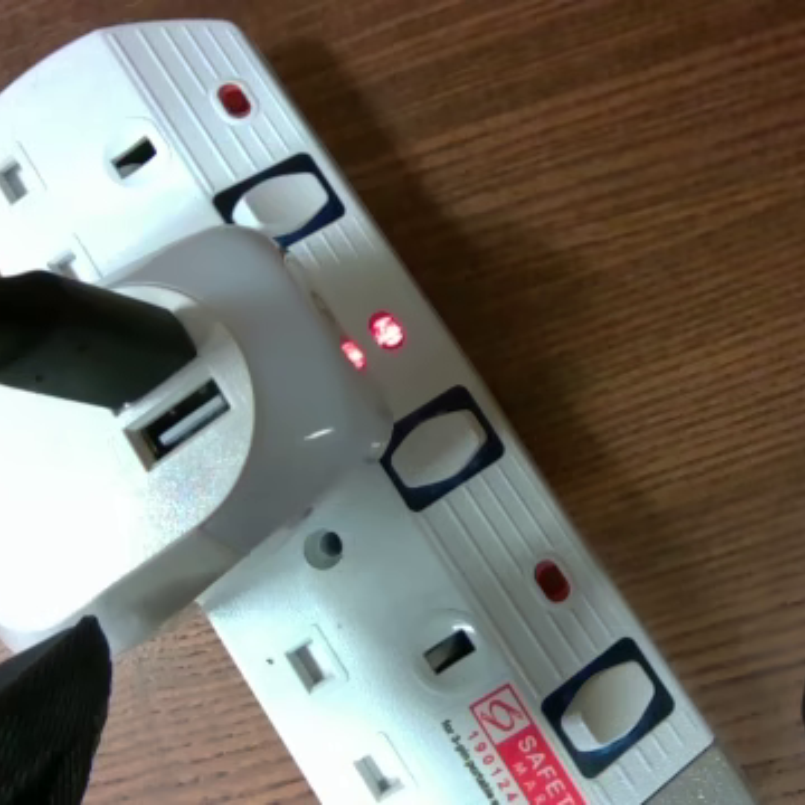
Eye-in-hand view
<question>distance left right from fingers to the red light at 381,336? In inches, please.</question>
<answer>0.6 in to the left</answer>
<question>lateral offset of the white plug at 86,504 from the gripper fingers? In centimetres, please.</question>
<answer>5.3 cm to the left</answer>
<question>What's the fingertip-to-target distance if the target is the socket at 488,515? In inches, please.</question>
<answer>1.5 in</answer>
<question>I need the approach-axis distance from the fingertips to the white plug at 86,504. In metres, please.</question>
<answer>0.015 m</answer>
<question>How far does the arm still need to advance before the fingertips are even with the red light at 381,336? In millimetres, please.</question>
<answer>55 mm</answer>
